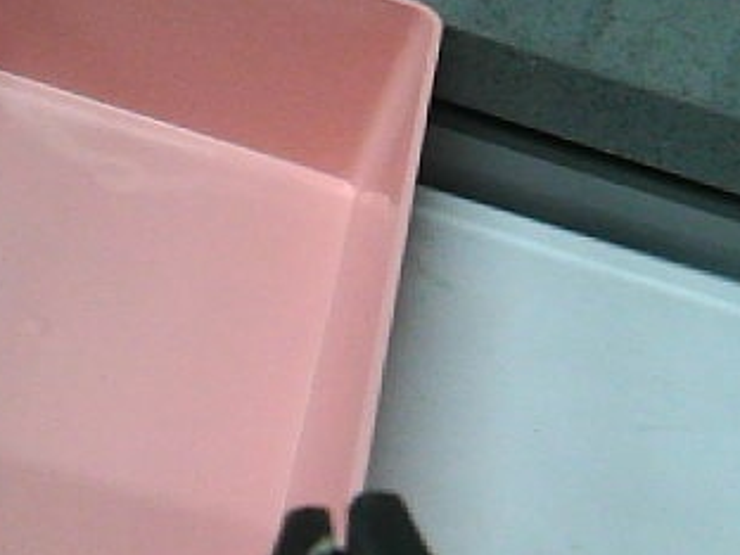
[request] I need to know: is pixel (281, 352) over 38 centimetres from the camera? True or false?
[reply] true
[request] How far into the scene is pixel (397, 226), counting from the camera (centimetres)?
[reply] 40.9
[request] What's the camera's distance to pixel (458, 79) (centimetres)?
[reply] 54.7
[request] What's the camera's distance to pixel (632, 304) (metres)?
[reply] 0.577
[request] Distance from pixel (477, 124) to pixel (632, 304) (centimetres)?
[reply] 11.6
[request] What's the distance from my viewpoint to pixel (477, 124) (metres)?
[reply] 0.571
